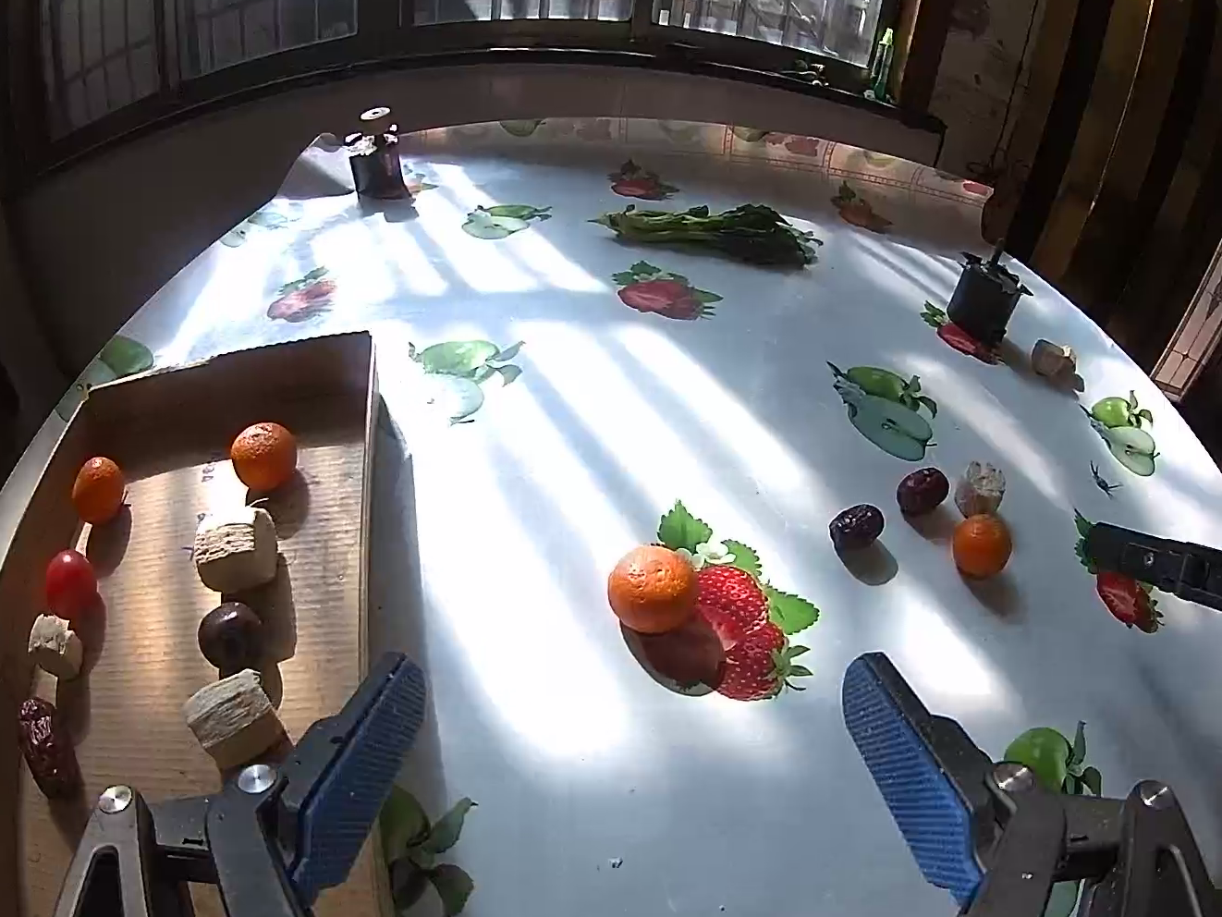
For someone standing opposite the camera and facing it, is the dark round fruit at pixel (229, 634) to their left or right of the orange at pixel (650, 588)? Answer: right
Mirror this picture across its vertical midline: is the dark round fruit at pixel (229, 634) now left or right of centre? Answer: right
